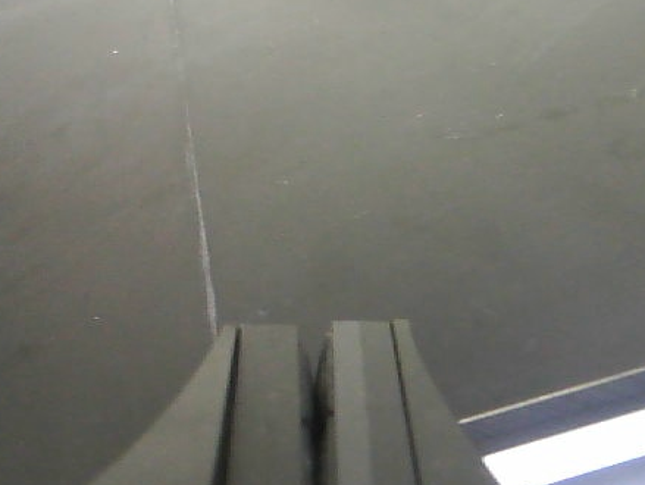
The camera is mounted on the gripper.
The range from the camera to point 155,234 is 38 centimeters.
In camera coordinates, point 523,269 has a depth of 31 centimeters.
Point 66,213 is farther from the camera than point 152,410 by 11 centimeters.
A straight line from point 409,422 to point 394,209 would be 27 centimeters long.
